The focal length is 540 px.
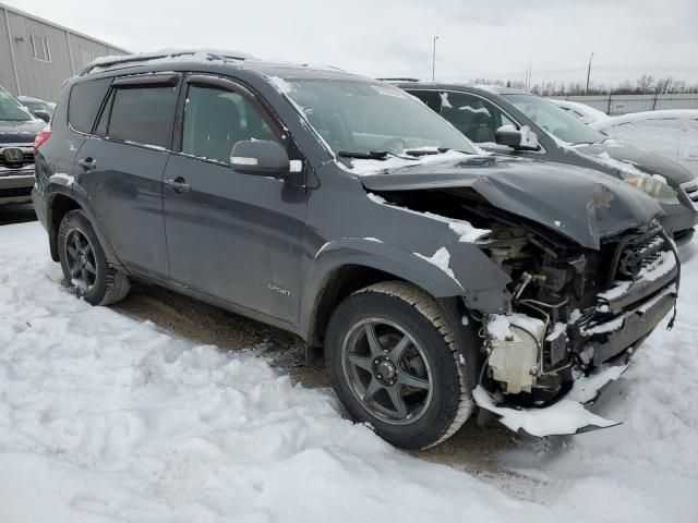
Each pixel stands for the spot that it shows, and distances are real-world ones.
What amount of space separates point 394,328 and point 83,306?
284 centimetres

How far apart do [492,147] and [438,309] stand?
11.5ft

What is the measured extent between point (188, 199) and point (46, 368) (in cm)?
131

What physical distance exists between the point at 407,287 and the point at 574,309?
75 centimetres

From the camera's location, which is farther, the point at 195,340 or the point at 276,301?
the point at 195,340

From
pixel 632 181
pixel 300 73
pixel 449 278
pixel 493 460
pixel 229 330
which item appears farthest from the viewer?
pixel 632 181

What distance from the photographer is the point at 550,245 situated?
2.34m

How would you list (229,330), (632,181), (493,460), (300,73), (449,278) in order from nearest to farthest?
(449,278)
(493,460)
(300,73)
(229,330)
(632,181)

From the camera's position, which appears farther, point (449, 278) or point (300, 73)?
point (300, 73)

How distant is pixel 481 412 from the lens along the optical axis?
7.95 ft

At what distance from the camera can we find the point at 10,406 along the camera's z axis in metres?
2.78

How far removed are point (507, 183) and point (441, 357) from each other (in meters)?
0.82

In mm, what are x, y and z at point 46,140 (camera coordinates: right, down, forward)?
(-2625, -1055, 4660)

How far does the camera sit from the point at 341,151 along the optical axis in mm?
2859

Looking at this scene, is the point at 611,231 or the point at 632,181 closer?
the point at 611,231

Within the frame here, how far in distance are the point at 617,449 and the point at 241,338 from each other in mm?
2501

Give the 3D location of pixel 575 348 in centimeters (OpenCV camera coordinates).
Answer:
(98, 37, 232)

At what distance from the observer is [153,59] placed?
3990mm

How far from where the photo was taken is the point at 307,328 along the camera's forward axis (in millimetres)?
2861

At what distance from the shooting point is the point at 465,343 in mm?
2334

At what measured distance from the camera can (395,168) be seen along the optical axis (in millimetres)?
2781

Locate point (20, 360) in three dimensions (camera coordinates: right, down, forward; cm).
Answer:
(-203, 61, 331)

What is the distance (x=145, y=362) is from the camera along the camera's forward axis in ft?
11.0
